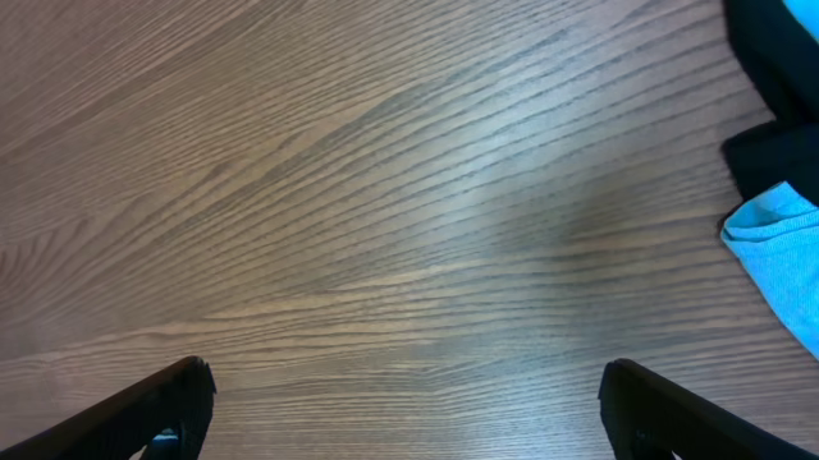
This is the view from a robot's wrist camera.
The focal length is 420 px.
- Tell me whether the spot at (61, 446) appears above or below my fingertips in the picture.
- The spot at (61, 446) appears below the fingertips in the picture.
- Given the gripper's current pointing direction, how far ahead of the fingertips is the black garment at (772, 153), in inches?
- 4.8in along the approach axis.
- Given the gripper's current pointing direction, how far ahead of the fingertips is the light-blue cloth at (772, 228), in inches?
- 4.4in along the approach axis.
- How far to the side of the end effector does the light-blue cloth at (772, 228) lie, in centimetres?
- Something like 17.7cm right.
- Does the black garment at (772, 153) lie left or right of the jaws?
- The answer is right.
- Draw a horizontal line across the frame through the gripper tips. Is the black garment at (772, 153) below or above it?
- The black garment at (772, 153) appears above the gripper tips in the frame.
